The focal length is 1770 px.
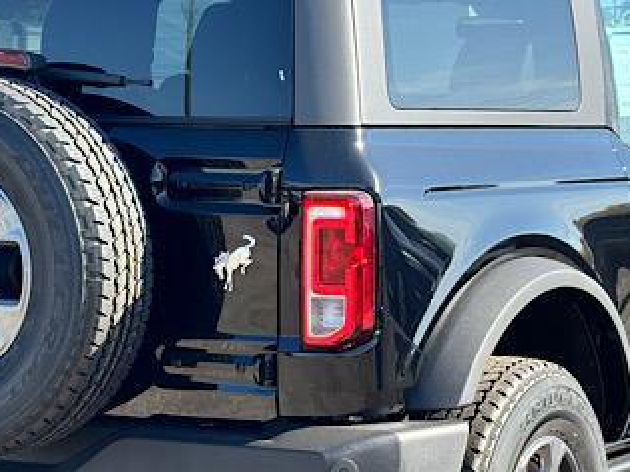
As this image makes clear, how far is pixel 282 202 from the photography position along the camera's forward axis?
3893 millimetres

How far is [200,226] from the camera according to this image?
13.1 ft

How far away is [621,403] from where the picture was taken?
4968 millimetres

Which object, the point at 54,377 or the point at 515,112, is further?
the point at 515,112

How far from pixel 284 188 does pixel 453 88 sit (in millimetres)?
706

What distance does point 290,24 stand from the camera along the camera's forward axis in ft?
13.2

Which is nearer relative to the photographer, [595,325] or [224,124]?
[224,124]

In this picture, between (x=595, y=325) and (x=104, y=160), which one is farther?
(x=595, y=325)

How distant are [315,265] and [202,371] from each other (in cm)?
38

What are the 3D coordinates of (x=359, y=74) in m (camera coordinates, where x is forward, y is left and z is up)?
(4.03, -0.10, 0.37)

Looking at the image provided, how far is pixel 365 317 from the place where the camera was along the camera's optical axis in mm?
3873

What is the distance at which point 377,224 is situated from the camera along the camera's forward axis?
3884mm

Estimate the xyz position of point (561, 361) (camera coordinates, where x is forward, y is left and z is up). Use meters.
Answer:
(4.92, -0.69, -0.35)

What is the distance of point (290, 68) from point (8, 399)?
97cm

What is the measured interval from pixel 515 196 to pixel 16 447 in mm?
1390

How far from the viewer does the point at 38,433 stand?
3.79 m

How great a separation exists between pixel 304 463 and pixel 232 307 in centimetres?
39

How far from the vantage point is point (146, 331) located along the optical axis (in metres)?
4.00

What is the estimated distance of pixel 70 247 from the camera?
371 centimetres

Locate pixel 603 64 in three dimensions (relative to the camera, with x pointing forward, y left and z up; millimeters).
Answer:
(5004, -812, 483)

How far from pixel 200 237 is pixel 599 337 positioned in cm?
137
